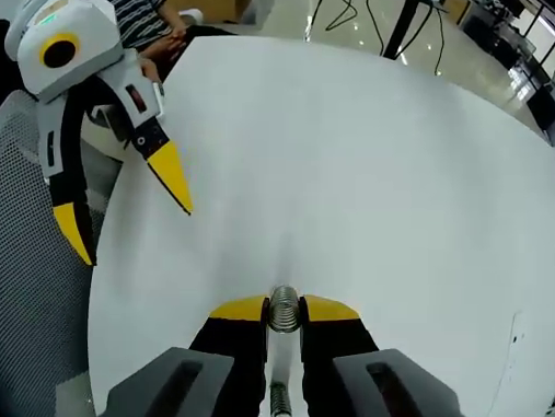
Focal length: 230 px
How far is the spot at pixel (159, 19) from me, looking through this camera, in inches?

About 21.2 inches from the camera.

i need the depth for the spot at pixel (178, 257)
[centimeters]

Estimated at 20.2 centimeters.

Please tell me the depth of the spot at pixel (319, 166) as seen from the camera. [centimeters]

Estimated at 24.1 centimeters.

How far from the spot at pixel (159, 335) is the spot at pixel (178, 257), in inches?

It's about 3.2 inches.

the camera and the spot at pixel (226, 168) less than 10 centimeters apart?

No.

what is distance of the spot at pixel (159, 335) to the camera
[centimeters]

It's 17.5 centimeters away.

